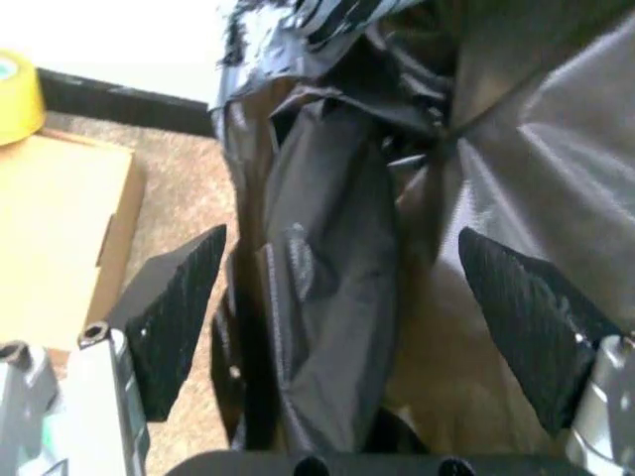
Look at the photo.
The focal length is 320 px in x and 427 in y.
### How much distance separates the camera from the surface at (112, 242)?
35.8 cm

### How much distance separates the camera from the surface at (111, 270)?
36.2 cm

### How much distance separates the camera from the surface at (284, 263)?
13.9 cm

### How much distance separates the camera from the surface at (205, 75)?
41.5 cm

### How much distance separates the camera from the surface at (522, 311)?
9.1 cm

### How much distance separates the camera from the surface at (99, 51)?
39.0 cm

